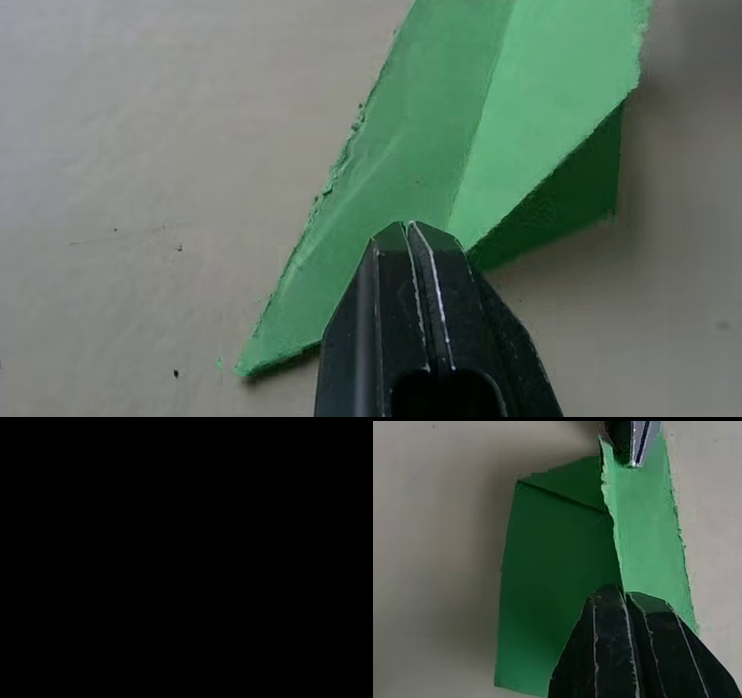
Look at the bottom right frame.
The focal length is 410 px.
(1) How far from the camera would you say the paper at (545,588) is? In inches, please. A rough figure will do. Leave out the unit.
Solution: 5
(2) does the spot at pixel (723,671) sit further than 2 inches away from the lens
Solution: Yes.
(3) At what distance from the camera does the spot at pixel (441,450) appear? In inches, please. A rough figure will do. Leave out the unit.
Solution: 6
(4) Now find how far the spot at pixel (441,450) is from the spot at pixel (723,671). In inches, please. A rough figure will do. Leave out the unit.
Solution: 5
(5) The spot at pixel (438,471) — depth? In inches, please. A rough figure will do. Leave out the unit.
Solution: 6
